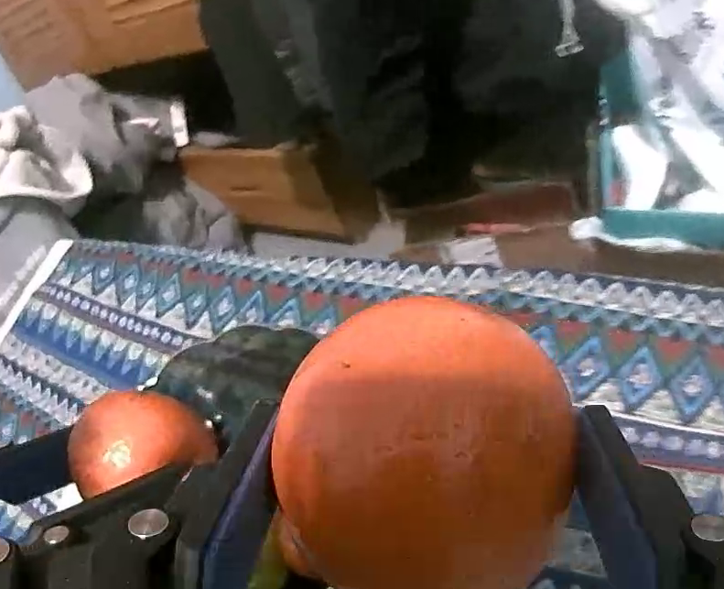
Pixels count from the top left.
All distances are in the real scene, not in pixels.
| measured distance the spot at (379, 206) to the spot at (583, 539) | 0.813m |
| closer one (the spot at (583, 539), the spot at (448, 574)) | The spot at (448, 574) |
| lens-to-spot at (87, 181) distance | 0.739m |
